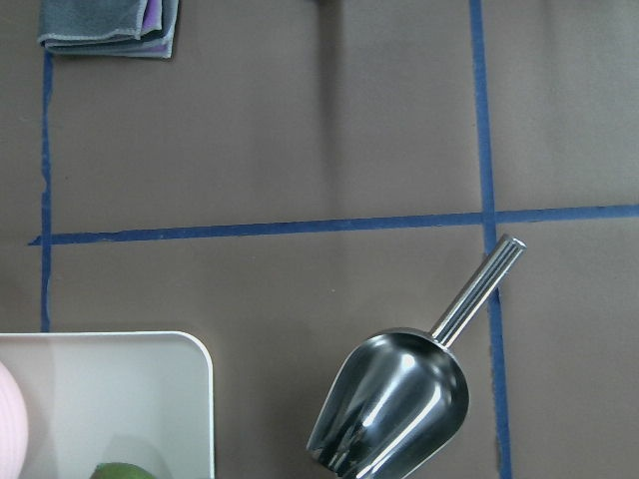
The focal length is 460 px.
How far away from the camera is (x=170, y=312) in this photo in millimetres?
416

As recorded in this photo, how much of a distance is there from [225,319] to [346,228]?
0.443ft

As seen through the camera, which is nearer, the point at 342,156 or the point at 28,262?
the point at 342,156

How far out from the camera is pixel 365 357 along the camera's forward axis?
0.353 metres

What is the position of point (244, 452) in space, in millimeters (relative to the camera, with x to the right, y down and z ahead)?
(-66, 186, 400)

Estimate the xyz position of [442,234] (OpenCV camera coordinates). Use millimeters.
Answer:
(103, -3, 391)

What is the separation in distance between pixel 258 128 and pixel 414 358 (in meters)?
0.239

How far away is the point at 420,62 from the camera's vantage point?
403mm

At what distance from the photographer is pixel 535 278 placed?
381 millimetres

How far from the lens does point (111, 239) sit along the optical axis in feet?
1.402

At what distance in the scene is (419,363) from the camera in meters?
0.348

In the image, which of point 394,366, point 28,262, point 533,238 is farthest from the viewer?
point 28,262

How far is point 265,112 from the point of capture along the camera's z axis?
0.417m

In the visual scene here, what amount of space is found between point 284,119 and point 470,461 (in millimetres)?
331

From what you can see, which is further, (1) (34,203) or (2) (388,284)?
(1) (34,203)

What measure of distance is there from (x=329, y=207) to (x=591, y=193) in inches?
8.52

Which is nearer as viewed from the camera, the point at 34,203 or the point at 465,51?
the point at 465,51

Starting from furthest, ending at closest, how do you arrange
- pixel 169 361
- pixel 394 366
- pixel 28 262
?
pixel 28 262 > pixel 169 361 > pixel 394 366

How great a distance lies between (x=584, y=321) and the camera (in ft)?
1.228

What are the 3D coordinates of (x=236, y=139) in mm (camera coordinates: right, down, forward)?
(-77, -90, 418)

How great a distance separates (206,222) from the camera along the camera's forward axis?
41.7cm

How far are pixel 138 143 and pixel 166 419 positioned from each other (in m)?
0.252

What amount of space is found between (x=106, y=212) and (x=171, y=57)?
0.157m
